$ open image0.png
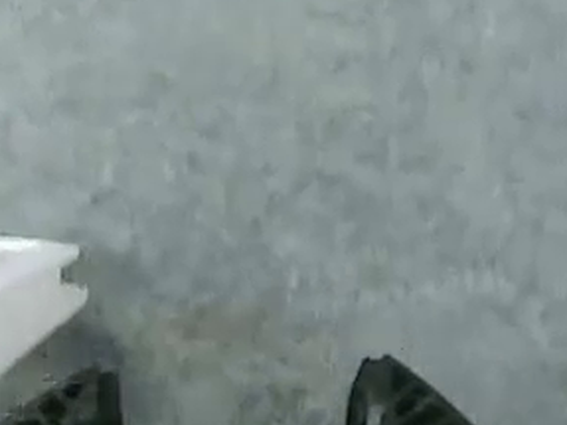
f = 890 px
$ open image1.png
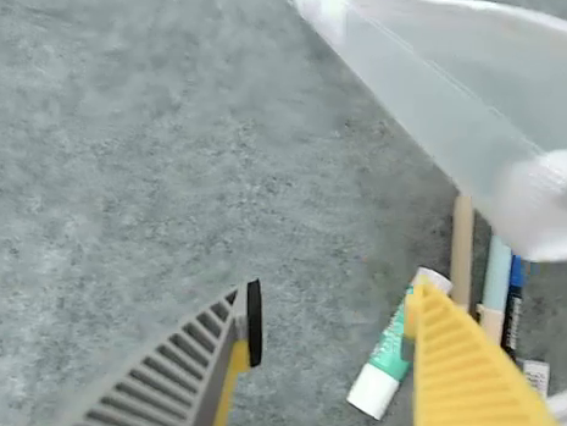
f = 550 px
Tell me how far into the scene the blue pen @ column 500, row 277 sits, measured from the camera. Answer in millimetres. 304 mm
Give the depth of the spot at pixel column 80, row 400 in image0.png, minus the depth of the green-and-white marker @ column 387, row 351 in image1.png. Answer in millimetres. -161 mm
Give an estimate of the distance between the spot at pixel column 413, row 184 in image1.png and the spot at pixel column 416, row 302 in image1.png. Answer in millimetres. 199 mm
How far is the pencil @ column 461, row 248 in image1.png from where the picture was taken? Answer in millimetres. 306 mm
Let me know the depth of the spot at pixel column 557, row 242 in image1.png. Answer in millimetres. 142 mm
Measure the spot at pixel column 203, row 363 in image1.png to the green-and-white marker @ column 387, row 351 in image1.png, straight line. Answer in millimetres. 201 mm
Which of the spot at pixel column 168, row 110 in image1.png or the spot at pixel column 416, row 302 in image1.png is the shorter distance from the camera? the spot at pixel column 416, row 302 in image1.png
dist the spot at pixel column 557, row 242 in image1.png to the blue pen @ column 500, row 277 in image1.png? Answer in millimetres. 171 mm
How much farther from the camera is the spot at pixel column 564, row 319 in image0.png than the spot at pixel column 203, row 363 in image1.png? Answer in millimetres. 170 mm
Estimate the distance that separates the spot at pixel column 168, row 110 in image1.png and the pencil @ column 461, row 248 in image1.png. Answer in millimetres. 175 mm
